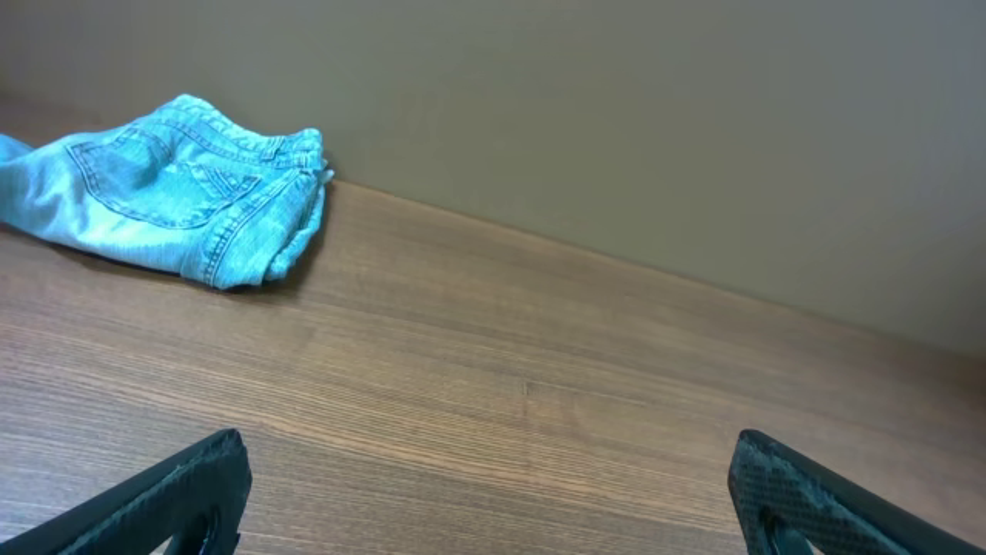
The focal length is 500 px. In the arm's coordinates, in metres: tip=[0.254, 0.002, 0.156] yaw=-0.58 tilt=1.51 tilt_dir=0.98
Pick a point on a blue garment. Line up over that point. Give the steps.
Blue garment: pixel (176, 193)
Spot straight below the gripper: below the picture
Gap right in the picture ≈ -0.242 m
Gap up in the picture ≈ 0.338 m
Picture right, in the arm's axes = (cos(yaw), sin(yaw)) = (cos(-0.58), sin(-0.58)) = (0.836, -0.548)
Picture up, in the arm's axes = (-sin(yaw), cos(yaw)) = (0.548, 0.836)
Move = gap right × picture right + gap up × picture up = -0.242 × (0.836, -0.548) + 0.338 × (0.548, 0.836) = (-0.017, 0.415) m
New position = tip + move = (0.254, 0.002) + (-0.017, 0.415) = (0.237, 0.417) m
Distance to move = √((-0.017)² + 0.415²) = 0.415 m
Lined up to begin with (within 0.02 m)? 0.415 ≥ 0.02, so no
